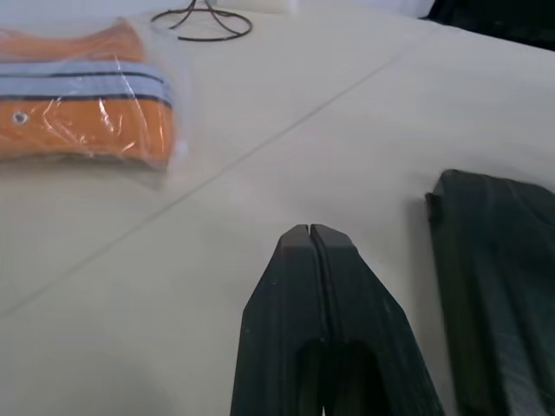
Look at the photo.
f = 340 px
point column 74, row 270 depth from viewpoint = 18.1 centimetres
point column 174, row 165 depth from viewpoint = 25.4 centimetres
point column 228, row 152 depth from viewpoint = 27.1 centimetres
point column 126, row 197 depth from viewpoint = 22.8 centimetres
